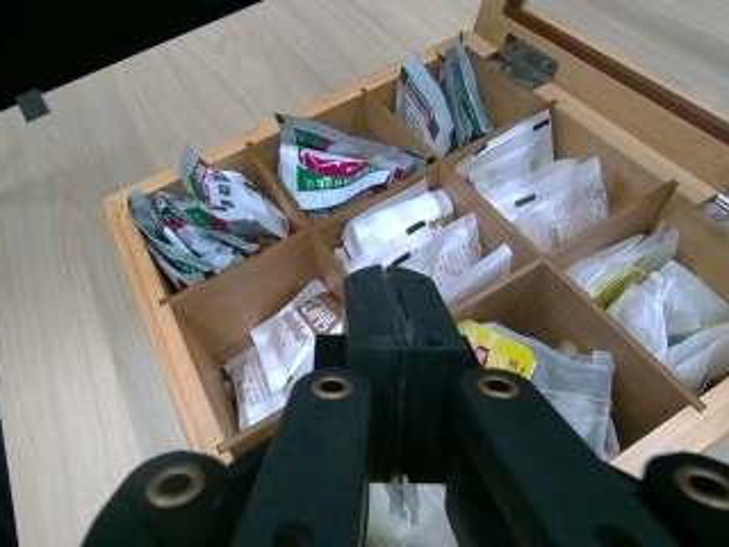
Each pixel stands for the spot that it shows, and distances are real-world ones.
Based on this photo, what's the distance between the spot at x=538, y=80 and the spot at x=484, y=292? Tell me briefly. -> About 13.6 cm, straight-line.
What depth does the camera see the spot at x=538, y=80 at? Tell me briefly. -> Looks like 26.0 cm.
For this image, determine the depth of the spot at x=484, y=292. Answer in a sentence. -> The spot at x=484, y=292 sits about 19.0 cm away.
Tell me which of the spot at x=297, y=365 and the spot at x=481, y=413 is more distant from the lens. Answer in a sentence. -> It would be the spot at x=297, y=365.
Need depth of the spot at x=169, y=361 from the camera. Tell me briefly. -> 18.7 cm, roughly.
